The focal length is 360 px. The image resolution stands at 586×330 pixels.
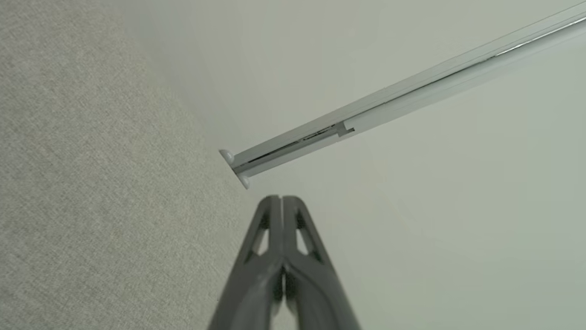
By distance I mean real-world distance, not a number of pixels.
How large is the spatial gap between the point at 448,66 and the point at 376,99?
14.9 cm

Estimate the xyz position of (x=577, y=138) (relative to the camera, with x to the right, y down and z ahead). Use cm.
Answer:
(63.5, -5.9, 79.5)

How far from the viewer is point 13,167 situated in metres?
0.180

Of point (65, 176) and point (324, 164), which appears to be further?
point (324, 164)

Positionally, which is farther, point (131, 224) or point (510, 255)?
point (510, 255)

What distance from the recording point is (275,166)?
821mm

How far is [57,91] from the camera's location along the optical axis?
0.230 metres

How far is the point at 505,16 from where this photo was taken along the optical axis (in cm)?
67.3

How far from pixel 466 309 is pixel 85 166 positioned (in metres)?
1.151

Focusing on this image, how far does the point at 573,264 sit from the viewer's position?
3.209 ft

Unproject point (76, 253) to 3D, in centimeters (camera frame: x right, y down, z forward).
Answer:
(-11.8, 4.8, 19.3)

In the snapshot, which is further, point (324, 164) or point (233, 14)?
point (324, 164)

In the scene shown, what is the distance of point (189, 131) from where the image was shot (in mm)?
393

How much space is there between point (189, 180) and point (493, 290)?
3.382 ft

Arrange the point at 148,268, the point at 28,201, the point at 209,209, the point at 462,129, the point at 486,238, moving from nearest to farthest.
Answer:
the point at 28,201, the point at 148,268, the point at 209,209, the point at 462,129, the point at 486,238

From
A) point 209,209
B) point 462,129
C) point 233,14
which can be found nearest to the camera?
point 209,209

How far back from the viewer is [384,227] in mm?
908

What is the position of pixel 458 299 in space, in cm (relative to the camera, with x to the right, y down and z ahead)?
(48.8, 39.4, 104.2)

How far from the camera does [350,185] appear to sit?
0.846 metres

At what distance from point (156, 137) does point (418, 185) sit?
2.223 feet

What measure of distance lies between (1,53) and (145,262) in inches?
5.89

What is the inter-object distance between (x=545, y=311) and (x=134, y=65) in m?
1.299

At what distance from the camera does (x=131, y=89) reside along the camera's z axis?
0.316 metres
